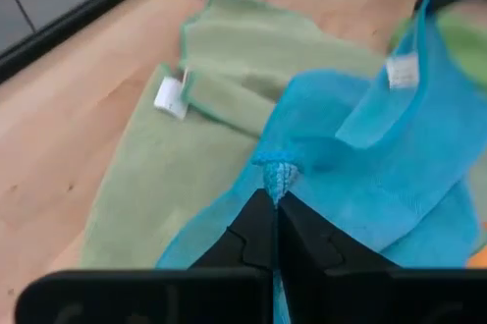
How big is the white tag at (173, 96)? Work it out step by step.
Real size ≈ 3.4 cm
Edges: (158, 89), (187, 104)
Size in pixels = √((187 − 158)² + (104 − 89)²) = 33 px
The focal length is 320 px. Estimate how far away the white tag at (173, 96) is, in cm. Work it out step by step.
Depth = focal length × real size / size in pixels = 320 × 3.4 / 33 = 33.0 cm
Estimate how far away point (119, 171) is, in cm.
28.3
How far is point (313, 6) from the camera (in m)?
0.469
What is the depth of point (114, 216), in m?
0.263
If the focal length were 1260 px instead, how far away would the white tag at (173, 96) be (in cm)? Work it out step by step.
Depth = focal length × real size / size in pixels = 1260 × 3.4 / 33 = 129.8 cm
